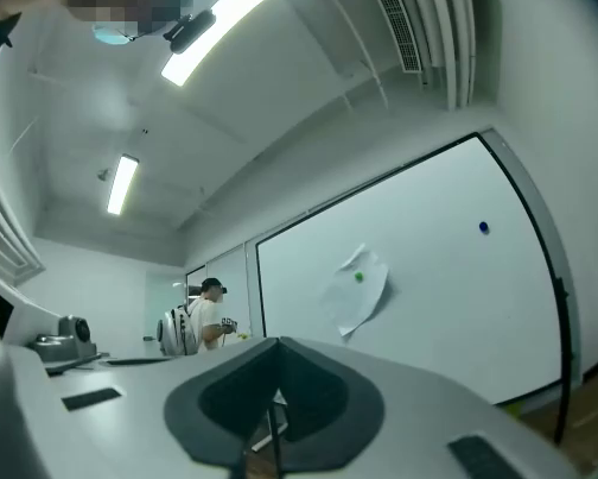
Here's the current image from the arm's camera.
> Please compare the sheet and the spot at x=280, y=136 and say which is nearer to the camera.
the sheet
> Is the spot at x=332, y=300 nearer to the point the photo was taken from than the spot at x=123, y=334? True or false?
true
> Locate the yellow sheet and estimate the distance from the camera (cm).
This photo doesn't show any yellow sheet.
